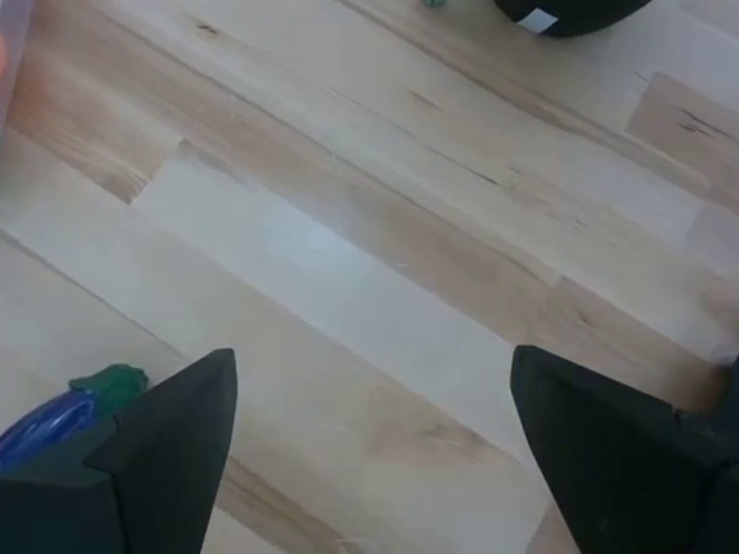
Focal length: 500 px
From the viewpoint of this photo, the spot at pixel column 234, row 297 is 23.0 centimetres away.
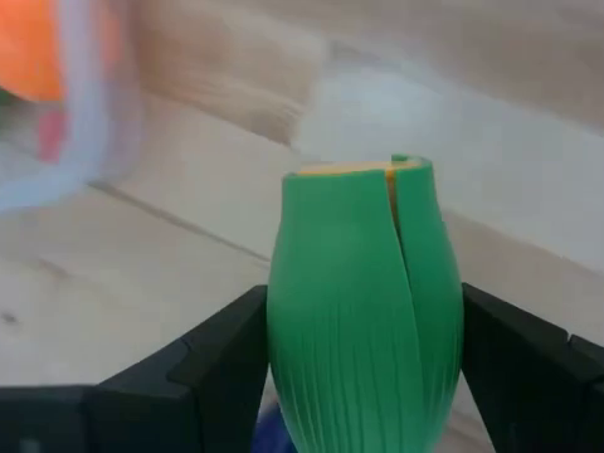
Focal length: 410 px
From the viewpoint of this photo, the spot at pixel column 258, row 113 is 16.4 centimetres away.
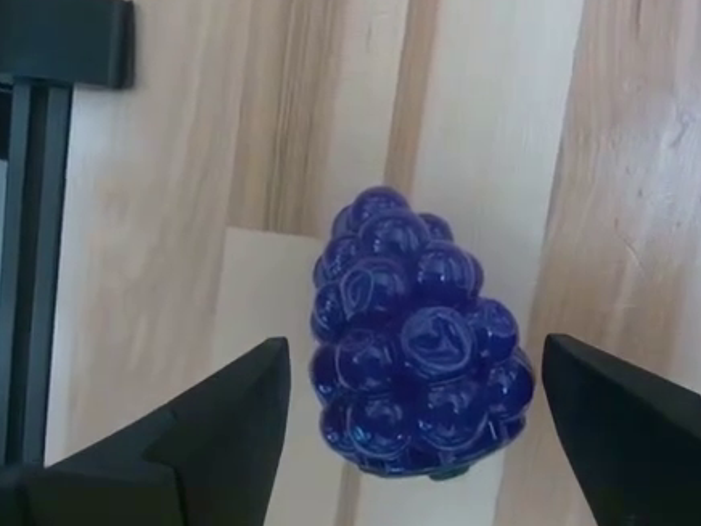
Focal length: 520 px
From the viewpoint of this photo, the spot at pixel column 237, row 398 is 7.7 centimetres away.
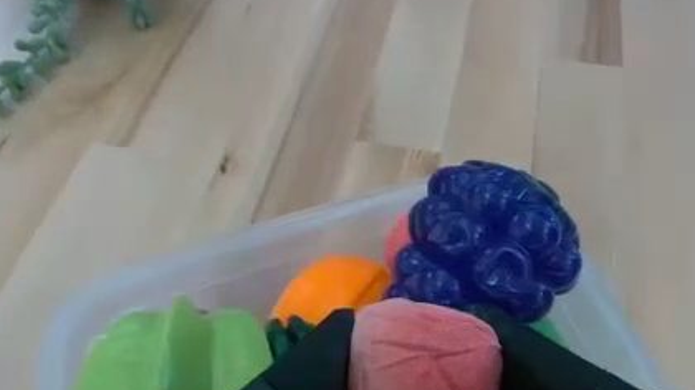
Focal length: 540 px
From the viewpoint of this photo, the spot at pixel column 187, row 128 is 28.3 centimetres away.
